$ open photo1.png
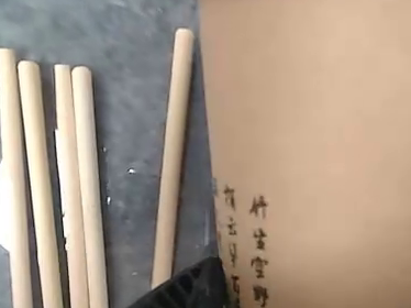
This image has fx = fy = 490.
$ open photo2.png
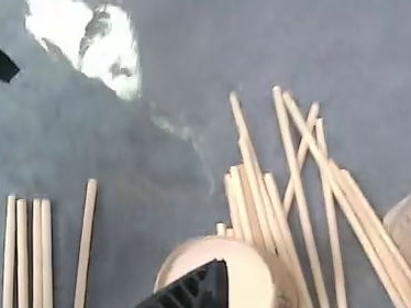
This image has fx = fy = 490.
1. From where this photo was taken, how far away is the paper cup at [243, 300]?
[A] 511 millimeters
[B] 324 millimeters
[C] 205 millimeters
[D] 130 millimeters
C
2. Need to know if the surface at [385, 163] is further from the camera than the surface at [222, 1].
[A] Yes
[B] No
B
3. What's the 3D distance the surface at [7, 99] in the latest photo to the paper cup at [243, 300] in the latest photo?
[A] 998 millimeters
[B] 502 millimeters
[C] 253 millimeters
C
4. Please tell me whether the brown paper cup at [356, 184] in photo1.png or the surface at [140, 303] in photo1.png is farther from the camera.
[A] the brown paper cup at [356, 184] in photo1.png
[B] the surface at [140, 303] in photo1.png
B
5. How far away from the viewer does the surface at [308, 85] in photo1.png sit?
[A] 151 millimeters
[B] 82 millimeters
B
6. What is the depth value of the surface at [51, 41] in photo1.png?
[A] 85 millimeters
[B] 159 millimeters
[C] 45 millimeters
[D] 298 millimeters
B
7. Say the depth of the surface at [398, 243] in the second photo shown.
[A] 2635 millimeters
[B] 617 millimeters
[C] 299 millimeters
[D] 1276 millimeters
C
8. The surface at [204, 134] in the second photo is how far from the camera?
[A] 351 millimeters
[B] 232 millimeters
A
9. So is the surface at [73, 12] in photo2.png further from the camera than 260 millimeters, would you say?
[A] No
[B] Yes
B
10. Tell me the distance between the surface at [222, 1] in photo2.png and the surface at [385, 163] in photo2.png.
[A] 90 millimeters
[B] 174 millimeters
B
